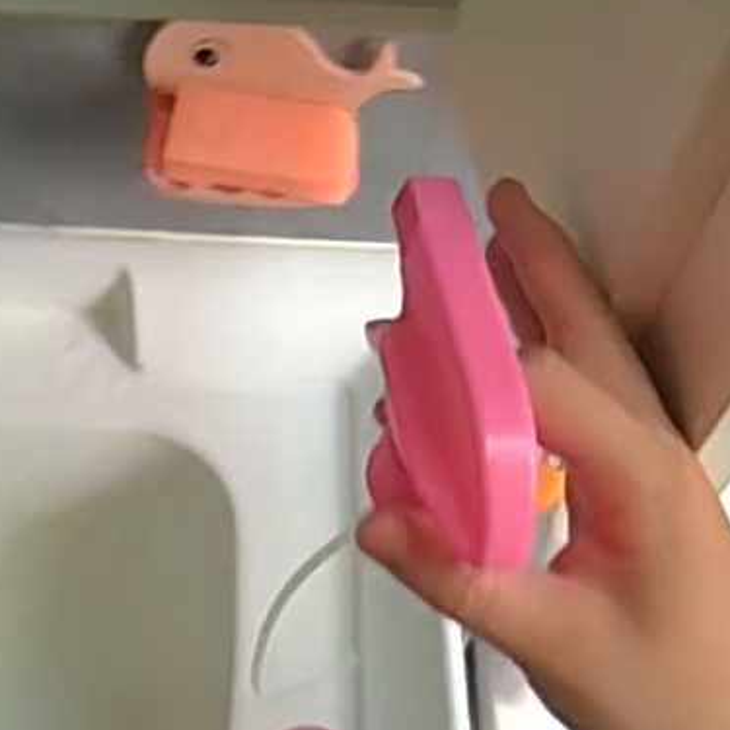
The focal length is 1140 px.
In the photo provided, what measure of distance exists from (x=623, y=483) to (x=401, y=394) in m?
0.059

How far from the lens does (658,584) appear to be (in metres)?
0.286

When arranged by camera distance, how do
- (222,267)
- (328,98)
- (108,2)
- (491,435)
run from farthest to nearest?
1. (222,267)
2. (328,98)
3. (108,2)
4. (491,435)

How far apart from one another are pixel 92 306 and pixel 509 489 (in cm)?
59.5

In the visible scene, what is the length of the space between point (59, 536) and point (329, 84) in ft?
1.218

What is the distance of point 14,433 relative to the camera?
796 millimetres

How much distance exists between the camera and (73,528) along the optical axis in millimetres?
796

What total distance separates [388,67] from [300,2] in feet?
0.405

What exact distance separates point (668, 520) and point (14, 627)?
61.0 cm

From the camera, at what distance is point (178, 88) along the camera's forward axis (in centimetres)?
64.6

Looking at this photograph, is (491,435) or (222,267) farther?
(222,267)

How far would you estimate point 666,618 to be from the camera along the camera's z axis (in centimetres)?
28.5

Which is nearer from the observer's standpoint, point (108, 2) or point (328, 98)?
point (108, 2)

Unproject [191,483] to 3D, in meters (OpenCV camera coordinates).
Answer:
(-0.120, 0.080, 0.783)

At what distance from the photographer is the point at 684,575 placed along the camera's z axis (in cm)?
28.8

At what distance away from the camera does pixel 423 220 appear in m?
0.275

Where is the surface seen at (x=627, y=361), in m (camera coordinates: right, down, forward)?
(0.070, -0.002, 0.319)

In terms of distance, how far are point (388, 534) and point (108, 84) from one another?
459 mm

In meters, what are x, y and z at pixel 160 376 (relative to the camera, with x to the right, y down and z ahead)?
(-0.143, 0.008, 0.789)

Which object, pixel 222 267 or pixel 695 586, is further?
pixel 222 267

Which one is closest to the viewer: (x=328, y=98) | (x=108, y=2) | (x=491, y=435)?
(x=491, y=435)

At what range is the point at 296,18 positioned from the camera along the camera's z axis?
1.816 ft

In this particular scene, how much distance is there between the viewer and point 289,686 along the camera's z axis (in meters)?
0.682
